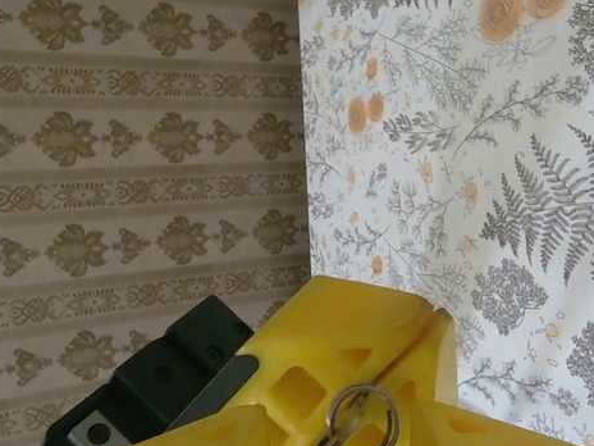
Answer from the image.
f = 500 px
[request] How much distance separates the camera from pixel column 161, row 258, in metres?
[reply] Pixel column 161, row 258 sits about 0.702 metres away.
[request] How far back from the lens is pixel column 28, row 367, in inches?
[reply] 25.6 inches from the camera.
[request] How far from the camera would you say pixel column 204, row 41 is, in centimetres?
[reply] Its depth is about 70.0 centimetres.
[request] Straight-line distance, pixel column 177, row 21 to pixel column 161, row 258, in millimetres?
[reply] About 320 millimetres.
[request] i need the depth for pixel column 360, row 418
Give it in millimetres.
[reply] Estimated at 102 millimetres.
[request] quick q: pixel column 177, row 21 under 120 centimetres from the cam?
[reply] Yes.
